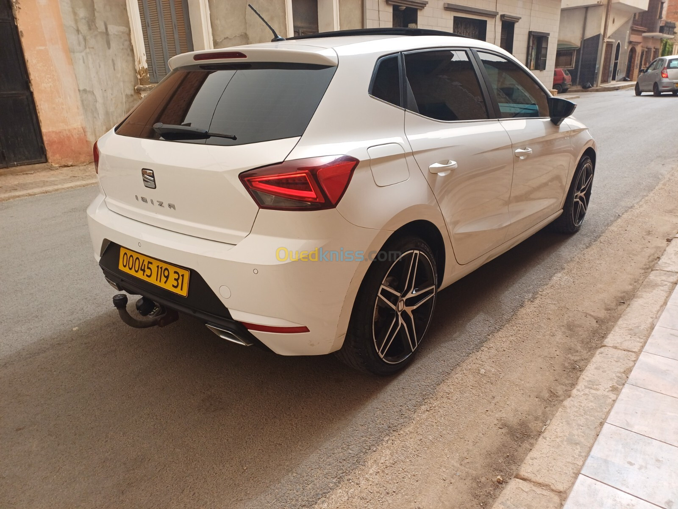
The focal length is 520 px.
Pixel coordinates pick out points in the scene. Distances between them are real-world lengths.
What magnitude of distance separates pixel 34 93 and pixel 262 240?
9057 millimetres

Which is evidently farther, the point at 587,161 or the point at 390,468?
the point at 587,161

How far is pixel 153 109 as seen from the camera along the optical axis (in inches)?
108

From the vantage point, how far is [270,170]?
2.11 meters

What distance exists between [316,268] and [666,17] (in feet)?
215

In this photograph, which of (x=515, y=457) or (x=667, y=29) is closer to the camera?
(x=515, y=457)

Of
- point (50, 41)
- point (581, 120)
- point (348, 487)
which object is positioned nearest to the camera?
point (348, 487)

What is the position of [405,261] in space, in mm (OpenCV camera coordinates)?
(345, 36, 2670)

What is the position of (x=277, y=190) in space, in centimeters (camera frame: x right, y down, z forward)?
(-25, -26, 211)

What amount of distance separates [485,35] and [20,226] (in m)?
21.9

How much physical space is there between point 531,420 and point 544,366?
528 millimetres

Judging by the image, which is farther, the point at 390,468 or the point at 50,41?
the point at 50,41

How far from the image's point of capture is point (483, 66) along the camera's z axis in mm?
3393

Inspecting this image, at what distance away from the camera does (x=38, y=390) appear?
8.96 feet

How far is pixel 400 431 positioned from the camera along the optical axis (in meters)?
2.41

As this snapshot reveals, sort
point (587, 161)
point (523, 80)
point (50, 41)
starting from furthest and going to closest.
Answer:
point (50, 41) → point (587, 161) → point (523, 80)

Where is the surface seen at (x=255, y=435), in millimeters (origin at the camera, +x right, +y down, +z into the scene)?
(-386, 836, 2383)

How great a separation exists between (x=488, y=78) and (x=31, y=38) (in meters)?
8.77

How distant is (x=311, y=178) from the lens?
2113 mm

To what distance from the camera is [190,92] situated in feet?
8.68

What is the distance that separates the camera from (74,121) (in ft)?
32.0

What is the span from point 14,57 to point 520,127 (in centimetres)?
898

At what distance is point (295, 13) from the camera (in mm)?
14359
